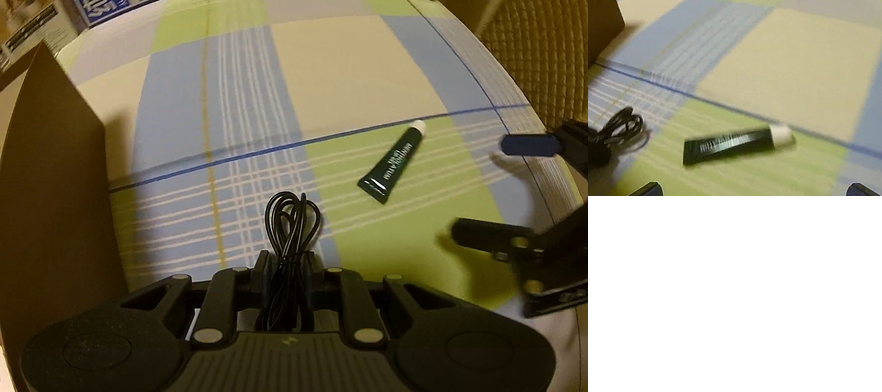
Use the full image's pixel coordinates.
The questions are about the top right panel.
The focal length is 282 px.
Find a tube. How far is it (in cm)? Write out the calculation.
Pixel: (735, 144)
Opposite edges: (683, 153), (792, 133)
Size in pixels = √((792 − 683)² + (153 − 133)²) = 111 px
Real size ≈ 8.5 cm
Distance = focal length × real size / size in pixels = 282 × 8.5 / 111 = 21.6 cm
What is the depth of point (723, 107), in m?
0.245
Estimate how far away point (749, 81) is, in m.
0.262
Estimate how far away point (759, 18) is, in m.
0.336
